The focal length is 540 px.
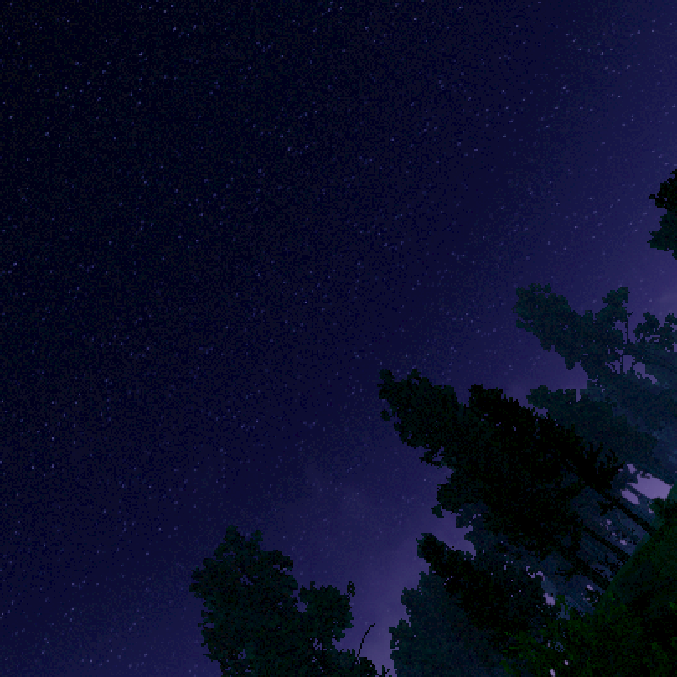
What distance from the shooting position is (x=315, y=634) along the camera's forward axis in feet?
231

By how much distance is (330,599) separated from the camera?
69.1 meters

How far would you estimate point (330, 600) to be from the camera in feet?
227

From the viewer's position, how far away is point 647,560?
1124 inches

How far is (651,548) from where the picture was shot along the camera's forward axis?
29.2 m
